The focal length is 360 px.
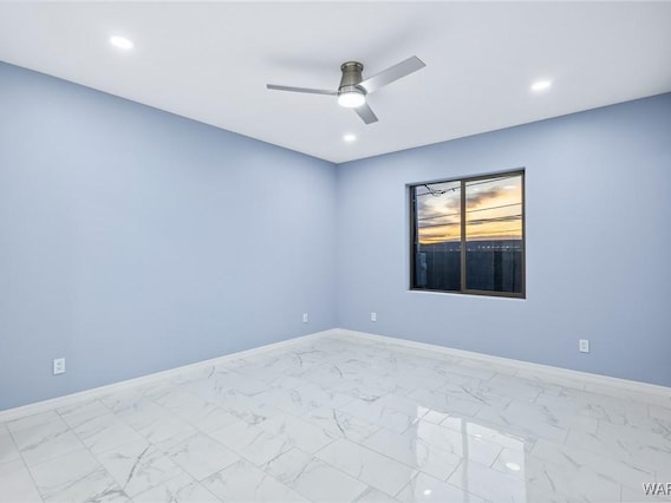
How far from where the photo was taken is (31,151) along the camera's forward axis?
9.12ft

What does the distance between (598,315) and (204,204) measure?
4194mm

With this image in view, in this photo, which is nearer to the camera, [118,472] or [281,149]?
[118,472]

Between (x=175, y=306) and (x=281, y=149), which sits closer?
(x=175, y=306)

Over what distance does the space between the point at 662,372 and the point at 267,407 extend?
11.4 feet

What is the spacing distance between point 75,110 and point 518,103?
3981 mm

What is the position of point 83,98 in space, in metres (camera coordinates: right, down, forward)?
(-2.18, -1.32, 3.05)

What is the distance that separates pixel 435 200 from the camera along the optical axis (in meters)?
4.96

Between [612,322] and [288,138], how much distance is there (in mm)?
3987

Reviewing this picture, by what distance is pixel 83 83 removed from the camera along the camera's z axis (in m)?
3.01

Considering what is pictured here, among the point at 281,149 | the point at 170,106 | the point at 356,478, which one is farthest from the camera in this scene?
the point at 281,149

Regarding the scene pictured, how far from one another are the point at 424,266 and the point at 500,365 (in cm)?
160

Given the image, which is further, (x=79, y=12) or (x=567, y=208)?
(x=567, y=208)

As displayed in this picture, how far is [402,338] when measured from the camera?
4.91 meters

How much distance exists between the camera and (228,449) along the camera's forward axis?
7.58 ft

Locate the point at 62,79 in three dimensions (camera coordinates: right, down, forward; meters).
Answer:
(-2.28, -1.43, 2.94)

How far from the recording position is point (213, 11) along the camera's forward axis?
6.97 ft

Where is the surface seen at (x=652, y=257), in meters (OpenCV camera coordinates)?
(2.87, 0.06, 3.27)

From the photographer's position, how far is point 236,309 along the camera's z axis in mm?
4242

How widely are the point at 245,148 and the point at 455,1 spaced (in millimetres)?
2937

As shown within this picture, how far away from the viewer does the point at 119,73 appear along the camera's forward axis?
9.36 ft

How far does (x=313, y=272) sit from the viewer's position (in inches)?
207

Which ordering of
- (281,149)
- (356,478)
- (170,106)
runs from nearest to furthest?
(356,478), (170,106), (281,149)
